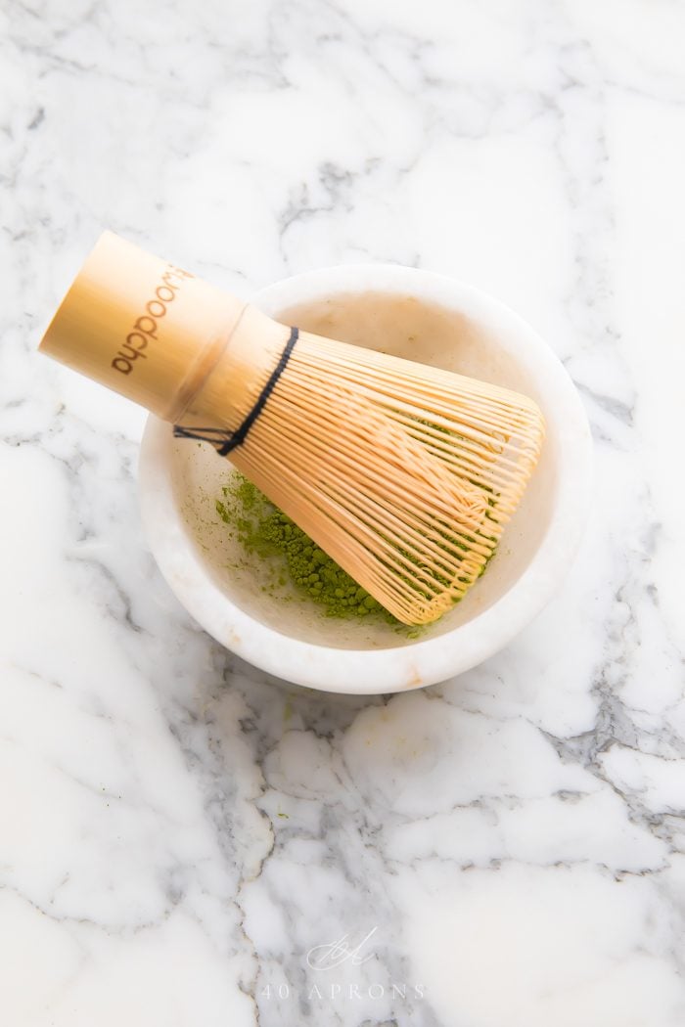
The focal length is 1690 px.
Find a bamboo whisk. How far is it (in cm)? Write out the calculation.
Location: (316, 423)
Edges: (74, 287), (501, 529)
Span in the image = √((501 − 74)² + (529 − 287)²) = 491 px
Real span ≈ 10.9 cm
Distance from the camera = focal length × real span / span in the image = 1690 × 10.9 / 491 = 37.5 cm
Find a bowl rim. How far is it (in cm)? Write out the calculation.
Location: (416, 651)
Edges: (225, 645), (561, 365)
Span in the image = √((561 − 225)² + (645 − 365)²) = 437 px
Real span ≈ 10.0 cm
Distance from the camera = focal length × real span / span in the image = 1690 × 10.0 / 437 = 38.7 cm
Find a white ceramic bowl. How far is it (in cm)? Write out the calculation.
Location: (358, 640)
Edges: (207, 631), (565, 372)
Span in the image = √((565 − 207)² + (631 − 372)²) = 442 px
Real span ≈ 10.3 cm
Distance from the camera = focal length × real span / span in the image = 1690 × 10.3 / 442 = 39.4 cm
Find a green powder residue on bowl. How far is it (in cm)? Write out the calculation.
Location: (297, 555)
Edges: (222, 491), (417, 637)
Span in the image = √((417 − 222)² + (637 − 491)²) = 244 px
Real span ≈ 6.1 cm
Distance from the camera = focal length × real span / span in the image = 1690 × 6.1 / 244 = 42.2 cm
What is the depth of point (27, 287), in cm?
45.9
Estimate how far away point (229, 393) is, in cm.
36.3
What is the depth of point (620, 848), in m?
0.43
